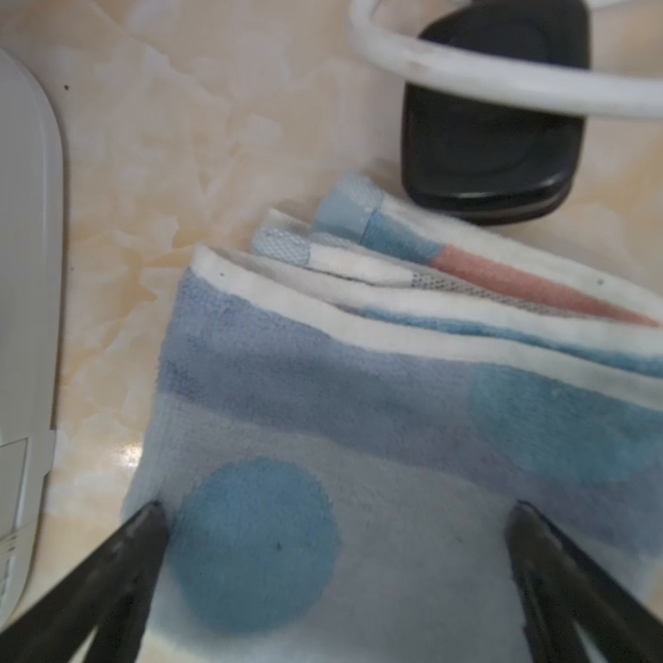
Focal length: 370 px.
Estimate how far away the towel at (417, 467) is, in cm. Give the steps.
Physical size ≈ 13.5 cm
Opposite edges: (158, 371), (661, 558)
Size in the image = √((661 - 158)² + (558 - 371)²) = 537 px
Depth = focal length · physical size / size in the image = 370 · 13.5 / 537 = 9.3 cm
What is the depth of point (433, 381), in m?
0.097
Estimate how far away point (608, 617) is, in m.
0.064
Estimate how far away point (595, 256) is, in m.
0.119
